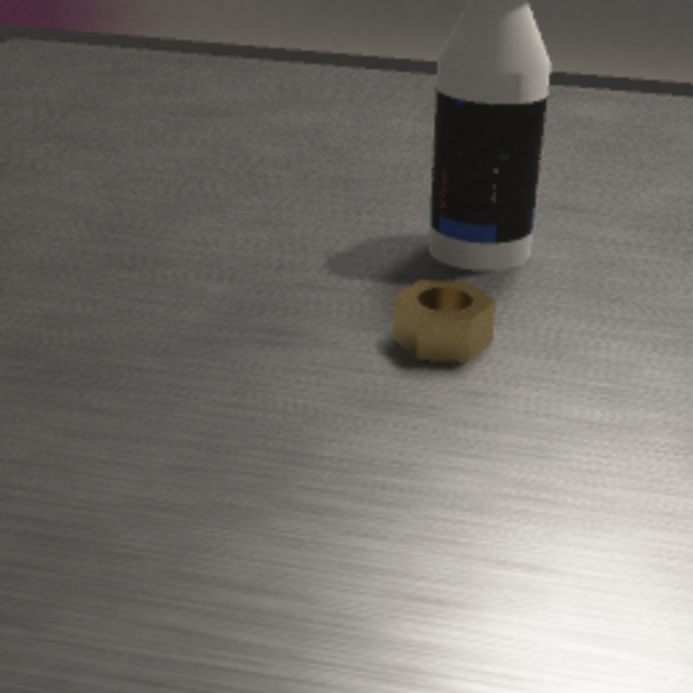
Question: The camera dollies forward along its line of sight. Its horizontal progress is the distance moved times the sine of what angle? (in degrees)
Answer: 62°

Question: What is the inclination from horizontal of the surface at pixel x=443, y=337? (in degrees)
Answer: 90°

